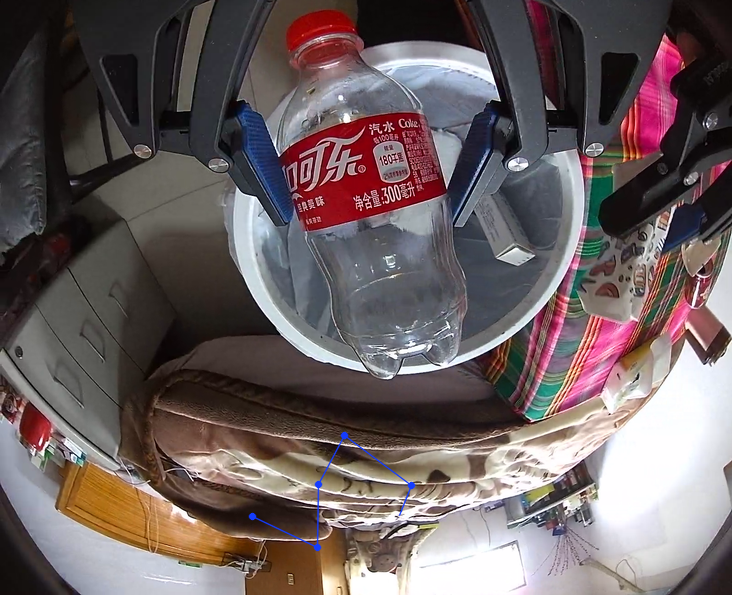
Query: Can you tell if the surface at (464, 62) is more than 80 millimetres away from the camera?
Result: yes
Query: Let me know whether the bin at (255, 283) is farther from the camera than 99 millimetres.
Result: yes
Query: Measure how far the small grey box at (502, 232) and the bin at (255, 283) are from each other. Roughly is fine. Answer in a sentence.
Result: The distance of the small grey box at (502, 232) from the bin at (255, 283) is about 183 millimetres.
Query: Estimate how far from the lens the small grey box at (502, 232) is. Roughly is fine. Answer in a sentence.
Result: The depth at the small grey box at (502, 232) is 201 millimetres.
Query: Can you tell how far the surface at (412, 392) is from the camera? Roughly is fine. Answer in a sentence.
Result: The range from the camera to the surface at (412, 392) is 460 millimetres.
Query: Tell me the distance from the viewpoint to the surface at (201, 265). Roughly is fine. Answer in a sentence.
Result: The distance from the camera to the surface at (201, 265) is 709 millimetres.
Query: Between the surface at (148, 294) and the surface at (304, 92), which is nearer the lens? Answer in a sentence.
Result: Looking at the surface at (304, 92) and the surface at (148, 294), the camera sits closer to the surface at (304, 92).
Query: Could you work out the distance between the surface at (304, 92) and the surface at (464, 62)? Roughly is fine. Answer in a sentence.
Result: As the crow flies, the surface at (304, 92) to the surface at (464, 62) is 88 millimetres.
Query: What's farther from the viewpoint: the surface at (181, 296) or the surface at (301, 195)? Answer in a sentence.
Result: Looking at the surface at (181, 296) and the surface at (301, 195), the one further back is the surface at (181, 296).
